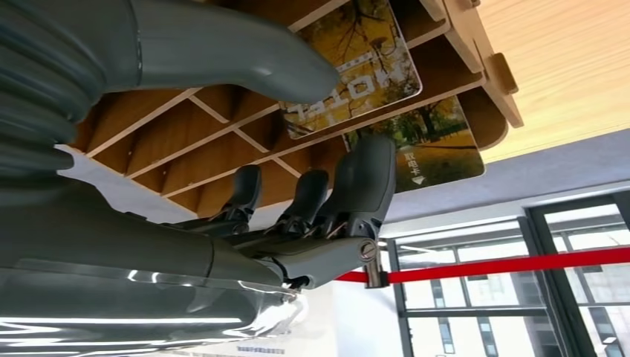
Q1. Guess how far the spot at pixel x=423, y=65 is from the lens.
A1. about 14.9 centimeters

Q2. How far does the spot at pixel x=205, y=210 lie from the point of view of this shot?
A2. about 23.6 centimeters

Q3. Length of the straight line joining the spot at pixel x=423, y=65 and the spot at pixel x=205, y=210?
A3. about 17.4 centimeters

